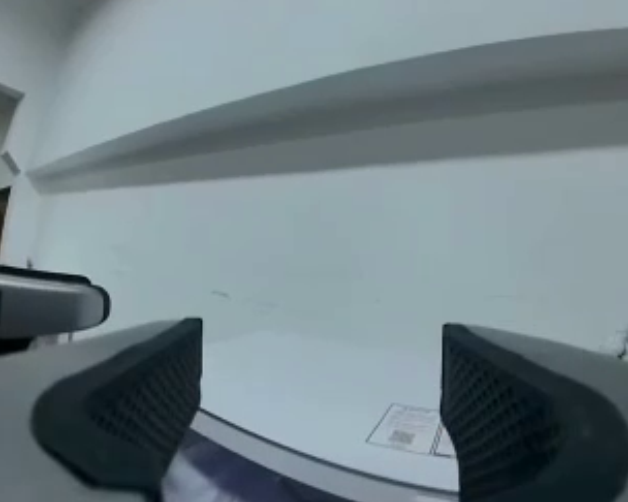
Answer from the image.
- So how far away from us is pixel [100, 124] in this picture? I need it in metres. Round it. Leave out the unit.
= 1.12
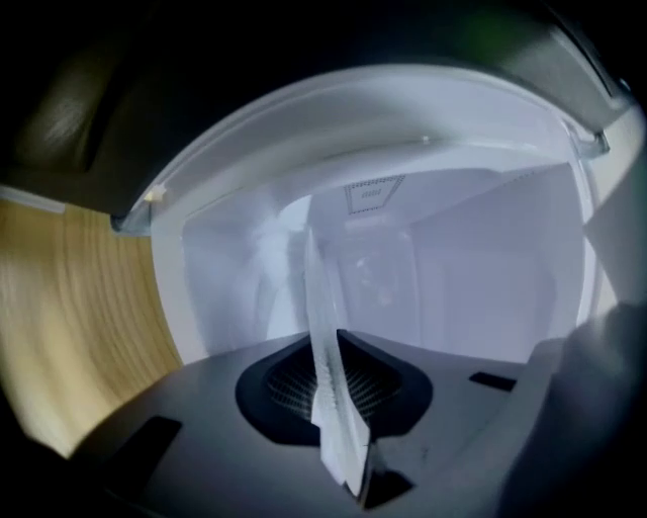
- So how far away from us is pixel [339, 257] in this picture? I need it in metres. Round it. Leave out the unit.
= 0.29
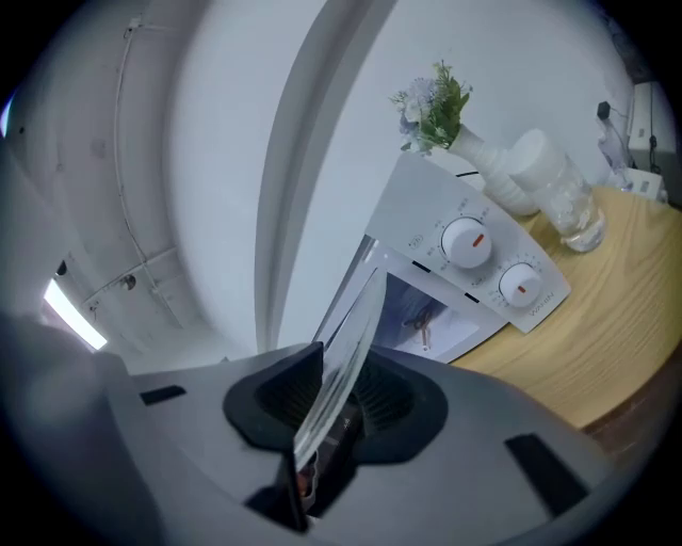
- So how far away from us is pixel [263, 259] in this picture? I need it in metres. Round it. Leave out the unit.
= 0.87
